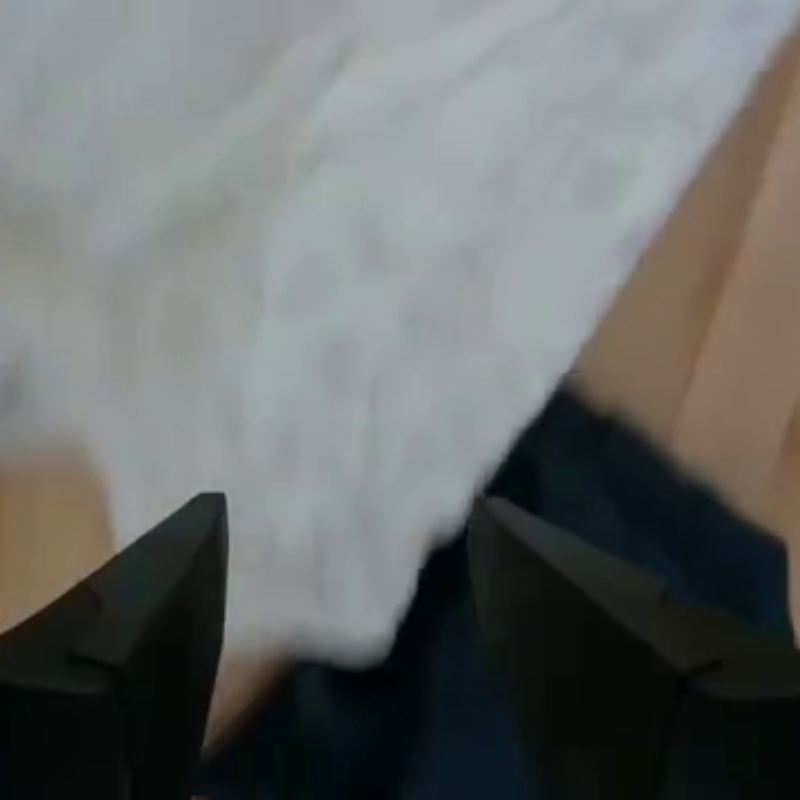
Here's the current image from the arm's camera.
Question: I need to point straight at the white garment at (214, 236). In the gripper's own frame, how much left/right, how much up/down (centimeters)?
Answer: left 3.3 centimeters, up 3.3 centimeters

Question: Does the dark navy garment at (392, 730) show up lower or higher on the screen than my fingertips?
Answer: lower

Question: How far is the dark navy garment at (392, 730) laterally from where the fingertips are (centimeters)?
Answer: right 1.9 centimeters

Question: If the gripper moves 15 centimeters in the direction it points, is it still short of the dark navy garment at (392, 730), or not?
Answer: no

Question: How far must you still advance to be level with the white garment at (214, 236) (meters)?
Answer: 0.095 meters

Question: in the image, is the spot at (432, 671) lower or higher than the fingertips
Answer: lower

